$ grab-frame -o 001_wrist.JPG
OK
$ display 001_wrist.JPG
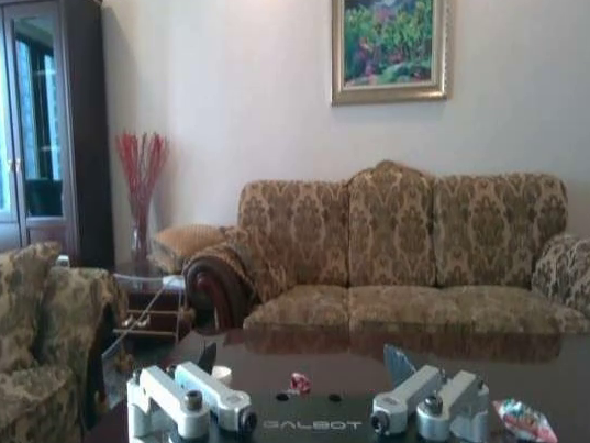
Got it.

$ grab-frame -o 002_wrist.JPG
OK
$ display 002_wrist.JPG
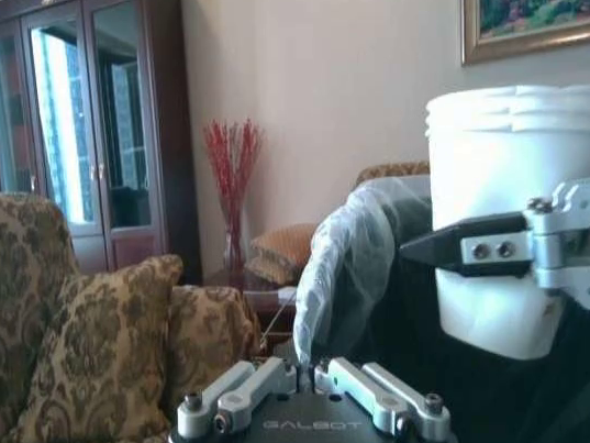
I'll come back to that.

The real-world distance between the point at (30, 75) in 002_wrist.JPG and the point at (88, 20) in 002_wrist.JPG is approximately 1.9 feet.
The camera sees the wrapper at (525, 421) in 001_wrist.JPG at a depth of 2.3 feet.
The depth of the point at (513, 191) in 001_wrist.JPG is 7.1 feet.
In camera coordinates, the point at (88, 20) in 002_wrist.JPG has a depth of 7.1 feet.
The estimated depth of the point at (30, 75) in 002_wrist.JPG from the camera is 7.7 feet.
